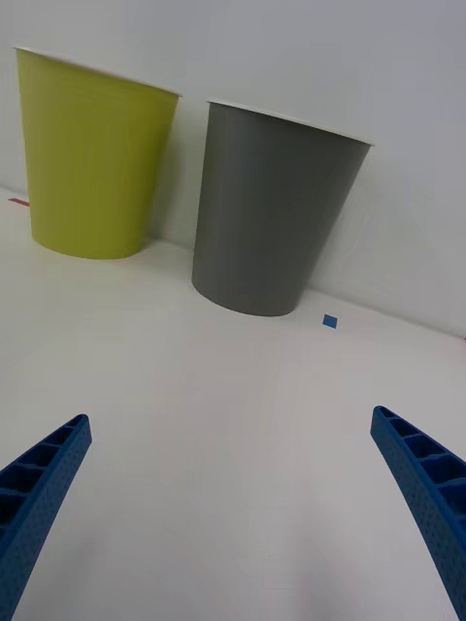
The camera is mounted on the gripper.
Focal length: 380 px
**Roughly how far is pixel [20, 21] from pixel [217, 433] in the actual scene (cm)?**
About 68.2 cm.

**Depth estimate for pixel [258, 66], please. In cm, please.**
Estimated at 52.3 cm.

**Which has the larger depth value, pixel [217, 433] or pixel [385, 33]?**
Pixel [385, 33] is the more distant one.

